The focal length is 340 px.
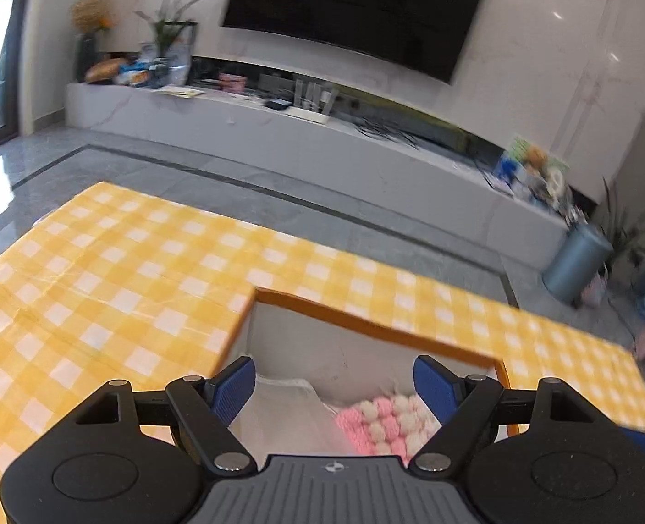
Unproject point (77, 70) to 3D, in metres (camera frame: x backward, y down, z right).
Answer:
(-1.524, -1.256, -1.580)

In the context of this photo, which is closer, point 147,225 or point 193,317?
point 193,317

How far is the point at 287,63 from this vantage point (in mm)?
1576

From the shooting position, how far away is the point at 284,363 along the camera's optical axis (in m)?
0.294

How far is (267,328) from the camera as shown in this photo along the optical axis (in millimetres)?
277

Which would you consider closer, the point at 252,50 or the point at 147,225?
the point at 147,225

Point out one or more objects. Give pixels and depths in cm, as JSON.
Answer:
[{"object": "orange box", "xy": [369, 325], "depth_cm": 25.8}]

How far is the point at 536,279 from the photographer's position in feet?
5.113

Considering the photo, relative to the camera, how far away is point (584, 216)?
5.151 feet

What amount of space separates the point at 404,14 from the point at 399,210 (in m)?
0.978

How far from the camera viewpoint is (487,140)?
62.59 inches

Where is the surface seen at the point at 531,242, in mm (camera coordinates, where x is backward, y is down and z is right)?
(-1569, -114, 1089)

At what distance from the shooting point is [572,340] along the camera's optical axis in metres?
0.506

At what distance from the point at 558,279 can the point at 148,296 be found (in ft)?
5.867

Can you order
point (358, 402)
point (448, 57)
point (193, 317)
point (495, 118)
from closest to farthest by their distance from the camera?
point (358, 402), point (193, 317), point (448, 57), point (495, 118)

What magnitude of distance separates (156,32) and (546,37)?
2033mm

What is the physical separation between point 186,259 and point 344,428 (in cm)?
28.8

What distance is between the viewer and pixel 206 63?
164.3cm
